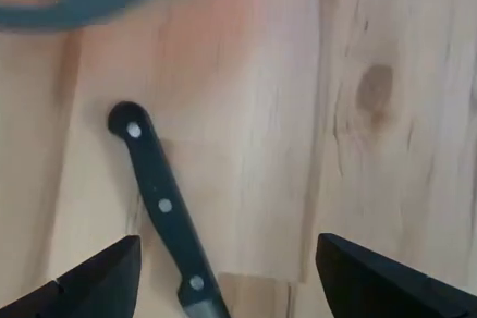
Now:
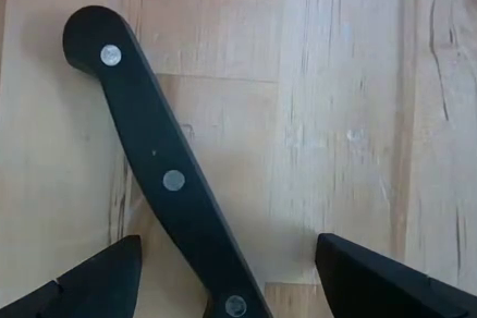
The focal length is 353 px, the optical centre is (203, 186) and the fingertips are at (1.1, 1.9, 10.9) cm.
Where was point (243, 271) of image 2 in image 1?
[202, 262]
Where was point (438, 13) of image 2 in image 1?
[339, 112]
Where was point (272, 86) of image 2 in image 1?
[232, 152]
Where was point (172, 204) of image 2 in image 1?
[164, 219]
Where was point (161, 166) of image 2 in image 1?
[158, 196]
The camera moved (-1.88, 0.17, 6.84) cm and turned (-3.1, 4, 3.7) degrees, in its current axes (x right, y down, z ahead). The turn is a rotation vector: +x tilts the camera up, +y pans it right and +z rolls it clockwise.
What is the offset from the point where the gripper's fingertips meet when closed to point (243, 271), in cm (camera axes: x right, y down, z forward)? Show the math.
Same point in image 1: (202, 262)
Lens distortion: small
Without the rotation = (202, 262) rotated by (3.1, -4, -3.7) degrees = (182, 243)
Shift in x = 182 - 243 = -61 px
Pixels from centre = 182 - 203 = -21 px
Depth = (focal length · move right - pixels from centre · move ahead) / shift = (353 · (-1.88) - (-21) · 6.84) / (-61) = (-663.64 - (-143.64)) / (-61) = -520 / (-61) = 8.5 cm
Right of the camera = (x - centre x) · depth / focal length = (243 - 203) · 8.5 / 353 = 1.0 cm
Down from the camera = (y - centre y) · depth / focal length = (271 - 186) · 8.5 / 353 = 2.0 cm
Offset = (right, down, depth) - fingertips = (1.0, 2.0, 8.5) - (1.1, 1.9, 10.9) = (-0.1, 0.1, -2.4) cm
If I closed now, would that point be between the fingertips? yes
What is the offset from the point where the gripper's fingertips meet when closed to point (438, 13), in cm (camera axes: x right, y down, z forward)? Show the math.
Same point in image 1: (339, 112)
Lens distortion: small
Without the rotation = (339, 112) rotated by (3.1, -4, -3.7) degrees = (307, 86)
Shift in x = 307 - 438 = -131 px
Pixels from centre = 307 - 203 = 104 px
Depth = (focal length · move right - pixels from centre · move ahead) / shift = (353 · (-1.88) - 104 · 6.84) / (-131) = (-663.64 - 711.36) / (-131) = -1375 / (-131) = 10.5 cm
Right of the camera = (x - centre x) · depth / focal length = (438 - 203) · 10.5 / 353 = 7.0 cm
Down from the camera = (y - centre y) · depth / focal length = (13 - 186) · 10.5 / 353 = -5.1 cm
Offset = (right, down, depth) - fingertips = (7.0, -5.1, 10.5) - (1.1, 1.9, 10.9) = (5.9, -7.0, -0.4) cm
If I closed now, would that point be between the fingertips? no
